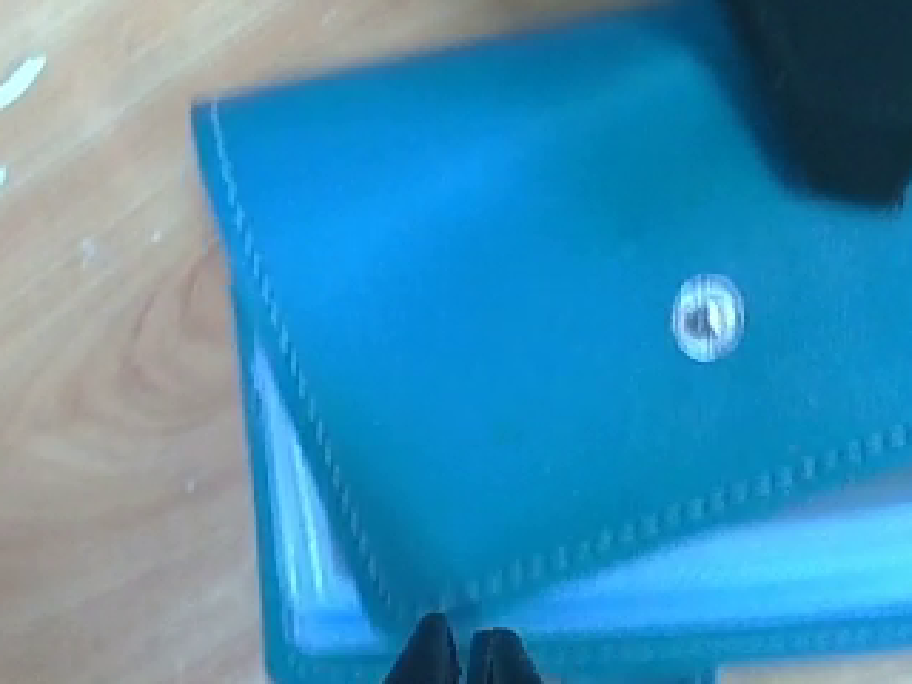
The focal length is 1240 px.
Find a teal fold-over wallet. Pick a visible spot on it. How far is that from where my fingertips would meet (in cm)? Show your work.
Where the fingertips would meet: at (475, 656), depth ~ 14.9 cm
Teal fold-over wallet: at (648, 389), depth ~ 14.8 cm
Forward = object depth - fingertip depth = 14.8 - 14.9 = -0.1 cm
Right of the fingertips ~ 2.1 cm
Down from the fingertips ~ -3.2 cm
Total distance = sqrt(forward**2 + right**2 + down**2) = sqrt((-0.1)**2 + 2.1**2 + (-3.2)**2) = 3.8 cm
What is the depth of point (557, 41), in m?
0.144
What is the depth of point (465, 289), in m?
0.146
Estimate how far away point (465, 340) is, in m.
0.147
